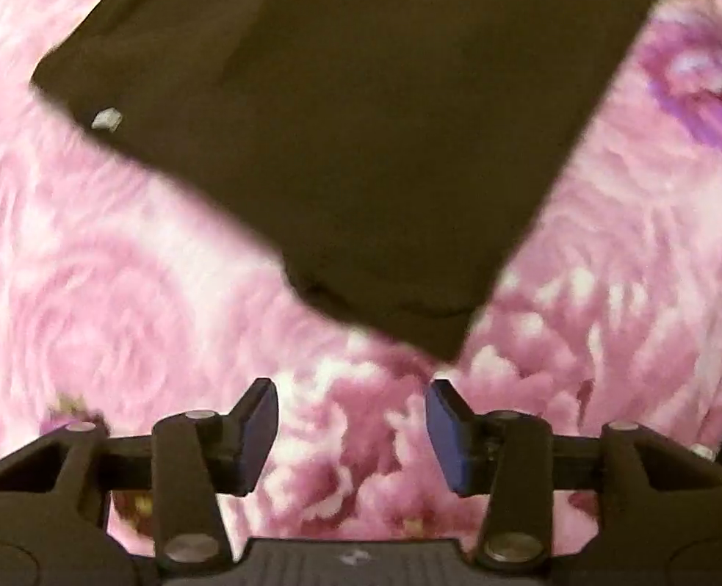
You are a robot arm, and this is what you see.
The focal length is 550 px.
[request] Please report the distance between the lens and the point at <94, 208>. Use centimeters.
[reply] 29.4
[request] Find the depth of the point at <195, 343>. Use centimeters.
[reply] 26.0
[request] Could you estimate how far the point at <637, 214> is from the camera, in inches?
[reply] 9.4
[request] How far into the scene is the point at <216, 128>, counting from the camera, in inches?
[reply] 10.8
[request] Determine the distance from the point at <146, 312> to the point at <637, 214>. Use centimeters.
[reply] 24.8
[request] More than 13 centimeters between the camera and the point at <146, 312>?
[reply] Yes
